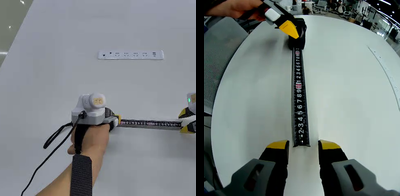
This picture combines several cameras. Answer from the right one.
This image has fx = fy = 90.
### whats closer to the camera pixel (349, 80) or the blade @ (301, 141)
the blade @ (301, 141)

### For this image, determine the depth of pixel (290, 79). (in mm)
about 178mm

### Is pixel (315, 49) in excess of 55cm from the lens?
nope

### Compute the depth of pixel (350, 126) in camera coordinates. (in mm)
about 140mm

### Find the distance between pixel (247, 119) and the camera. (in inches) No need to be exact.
about 6in

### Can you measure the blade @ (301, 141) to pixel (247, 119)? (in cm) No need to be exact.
about 11cm

